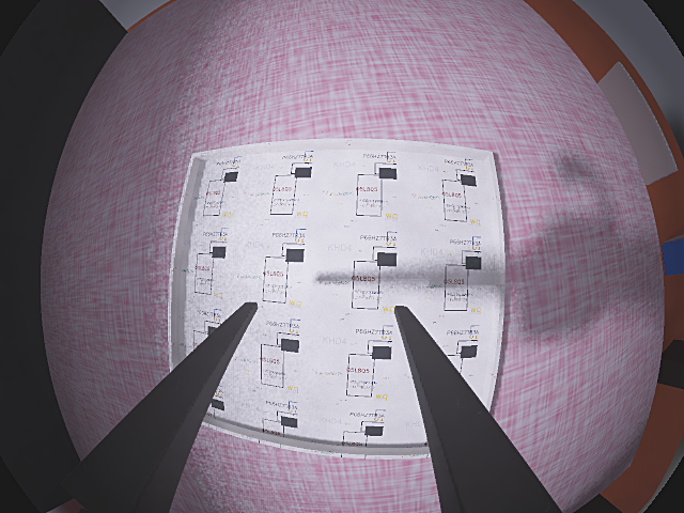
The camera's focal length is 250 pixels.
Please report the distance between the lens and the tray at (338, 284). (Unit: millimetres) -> 159
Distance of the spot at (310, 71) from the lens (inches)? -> 7.5
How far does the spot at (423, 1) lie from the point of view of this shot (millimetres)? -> 201
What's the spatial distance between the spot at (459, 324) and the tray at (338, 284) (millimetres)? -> 86
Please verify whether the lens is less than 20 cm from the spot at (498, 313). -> yes
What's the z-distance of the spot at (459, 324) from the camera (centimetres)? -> 14.8
